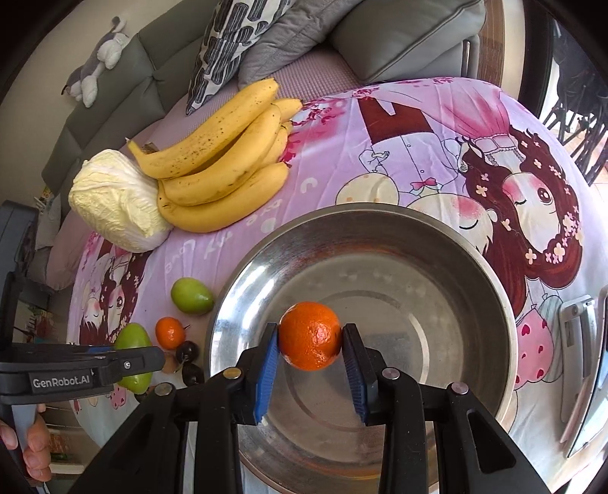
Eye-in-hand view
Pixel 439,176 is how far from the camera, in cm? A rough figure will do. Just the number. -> 19
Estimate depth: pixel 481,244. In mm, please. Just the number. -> 155
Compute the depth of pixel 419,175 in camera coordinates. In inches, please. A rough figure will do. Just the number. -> 8
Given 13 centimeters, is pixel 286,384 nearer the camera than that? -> no
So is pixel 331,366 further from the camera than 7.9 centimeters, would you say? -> yes
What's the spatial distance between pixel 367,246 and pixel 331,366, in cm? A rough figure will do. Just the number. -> 10
